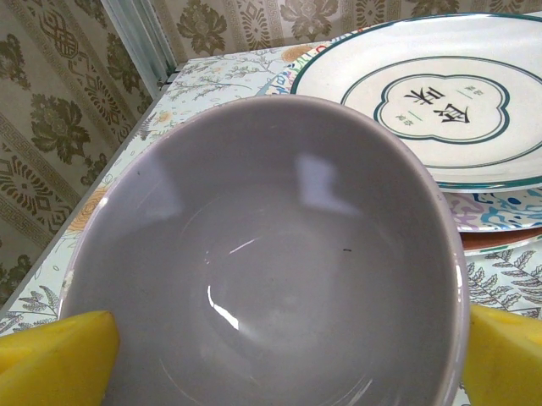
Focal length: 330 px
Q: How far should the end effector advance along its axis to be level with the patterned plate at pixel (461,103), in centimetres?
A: 15.7
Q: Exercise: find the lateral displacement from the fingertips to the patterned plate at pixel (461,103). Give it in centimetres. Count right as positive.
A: 12.3
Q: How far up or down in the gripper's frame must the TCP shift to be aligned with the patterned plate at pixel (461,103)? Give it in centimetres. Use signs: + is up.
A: 3.7
